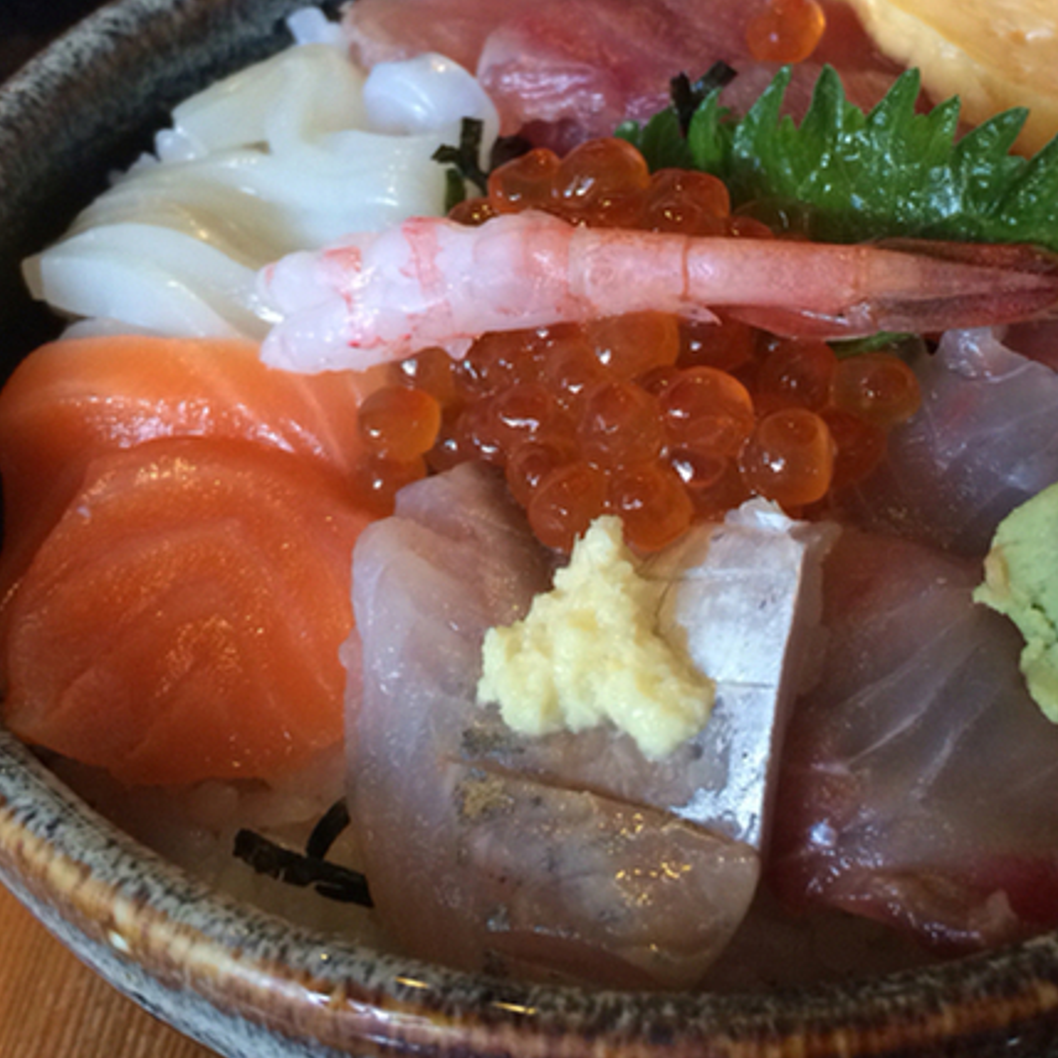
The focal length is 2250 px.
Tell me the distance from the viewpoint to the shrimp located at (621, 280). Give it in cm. 20.6
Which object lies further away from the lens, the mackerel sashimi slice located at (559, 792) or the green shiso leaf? green shiso leaf
